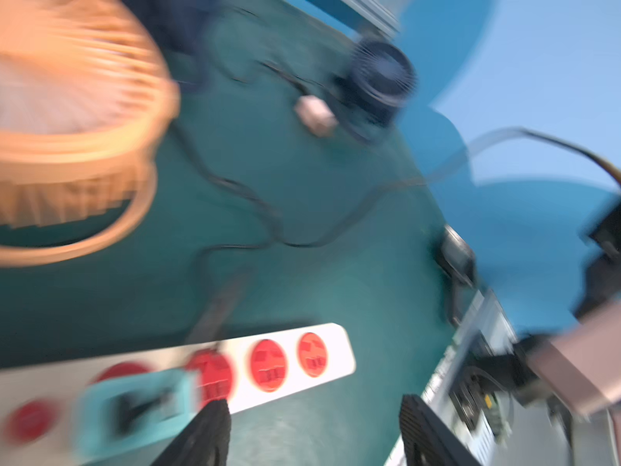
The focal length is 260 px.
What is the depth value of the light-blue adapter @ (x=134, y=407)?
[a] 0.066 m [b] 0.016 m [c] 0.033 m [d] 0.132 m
[d] 0.132 m
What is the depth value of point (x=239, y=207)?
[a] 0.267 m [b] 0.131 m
[a] 0.267 m
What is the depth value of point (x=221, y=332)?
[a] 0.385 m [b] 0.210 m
[b] 0.210 m
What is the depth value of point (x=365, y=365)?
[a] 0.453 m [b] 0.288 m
[b] 0.288 m
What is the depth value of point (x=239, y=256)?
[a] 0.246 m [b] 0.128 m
[a] 0.246 m
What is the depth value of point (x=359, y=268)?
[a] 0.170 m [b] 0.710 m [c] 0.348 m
[c] 0.348 m
